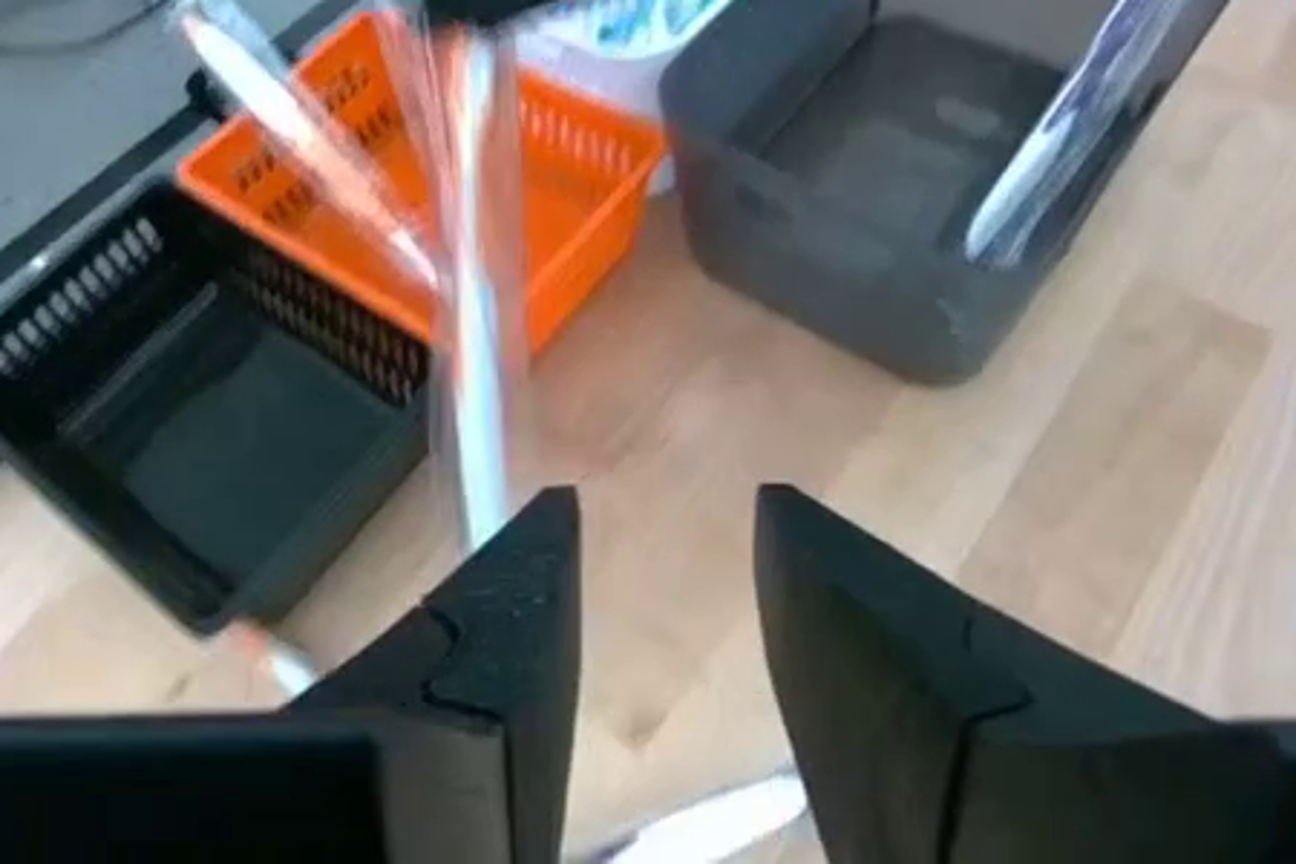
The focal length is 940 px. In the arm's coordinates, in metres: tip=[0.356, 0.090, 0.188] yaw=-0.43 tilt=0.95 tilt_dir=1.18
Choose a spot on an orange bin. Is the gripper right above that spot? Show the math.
Orange bin: at (588, 145)
Going straight down, the gripper lands at: (652, 798)
Gap right in the picture: about -0.013 m
Gap up in the picture: about 0.216 m
Picture right, in the arm's axes = (cos(yaw), sin(yaw)) = (cos(-0.43), sin(-0.43)) = (0.909, -0.417)
Picture up, in the arm's axes = (-sin(yaw), cos(yaw)) = (0.417, 0.909)
Move = gap right * picture right + gap up * picture up = -0.013 * (0.909, -0.417) + 0.216 * (0.417, 0.909) = (0.078, 0.202) m
Target = tip + move = (0.356, 0.090) + (0.078, 0.202) = (0.434, 0.292) m
Distance to move = sqrt(0.078^2 + 0.202^2) = 0.217 m
Lined up (within 0.02 m)? 0.217 >= 0.02, so no
